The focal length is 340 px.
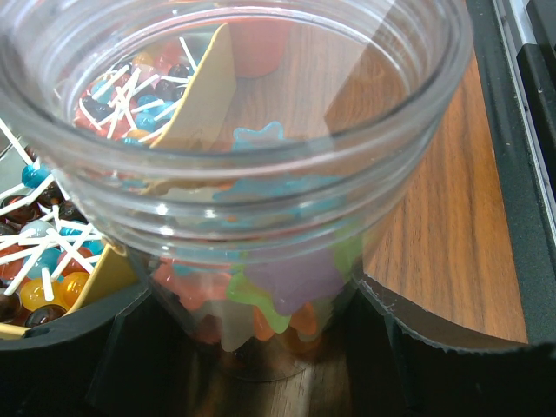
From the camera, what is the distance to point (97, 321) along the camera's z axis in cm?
7.9

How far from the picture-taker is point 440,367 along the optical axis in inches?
2.17

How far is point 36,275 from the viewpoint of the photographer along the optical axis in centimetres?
13.5

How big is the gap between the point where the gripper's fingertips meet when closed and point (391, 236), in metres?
0.07

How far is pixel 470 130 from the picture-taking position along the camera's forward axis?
0.21 m

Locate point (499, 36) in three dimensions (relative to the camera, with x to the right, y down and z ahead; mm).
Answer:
(199, -161, 308)

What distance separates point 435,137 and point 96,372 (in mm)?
205

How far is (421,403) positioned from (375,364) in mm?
28

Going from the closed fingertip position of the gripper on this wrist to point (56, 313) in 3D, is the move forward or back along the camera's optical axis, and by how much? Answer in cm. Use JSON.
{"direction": "back", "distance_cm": 2.2}

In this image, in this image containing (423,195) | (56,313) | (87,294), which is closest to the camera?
(87,294)

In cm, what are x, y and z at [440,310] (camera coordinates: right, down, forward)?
(6.8, 4.3, 14.5)

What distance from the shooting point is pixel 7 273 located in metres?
0.13

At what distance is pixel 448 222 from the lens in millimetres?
171

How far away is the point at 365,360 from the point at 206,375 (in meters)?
0.06

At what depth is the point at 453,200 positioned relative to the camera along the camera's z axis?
0.587ft

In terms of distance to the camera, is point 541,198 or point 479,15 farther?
point 479,15

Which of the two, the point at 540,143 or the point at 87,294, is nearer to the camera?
the point at 87,294

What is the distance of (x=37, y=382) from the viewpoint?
53mm

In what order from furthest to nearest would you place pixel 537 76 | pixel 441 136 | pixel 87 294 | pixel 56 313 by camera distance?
pixel 537 76
pixel 441 136
pixel 56 313
pixel 87 294

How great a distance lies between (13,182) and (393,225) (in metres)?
0.19

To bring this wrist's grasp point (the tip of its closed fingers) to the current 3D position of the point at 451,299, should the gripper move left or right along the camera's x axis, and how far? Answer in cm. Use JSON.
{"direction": "right", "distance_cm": 8.2}

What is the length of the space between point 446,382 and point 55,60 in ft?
0.34

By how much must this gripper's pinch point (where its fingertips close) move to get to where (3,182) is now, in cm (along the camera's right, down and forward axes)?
(-13.3, -3.9, 2.0)

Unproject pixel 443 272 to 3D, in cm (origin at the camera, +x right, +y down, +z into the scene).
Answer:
(7.4, 2.8, 15.5)

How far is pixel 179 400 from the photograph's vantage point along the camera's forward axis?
0.12 meters

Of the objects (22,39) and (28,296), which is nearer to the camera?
(22,39)
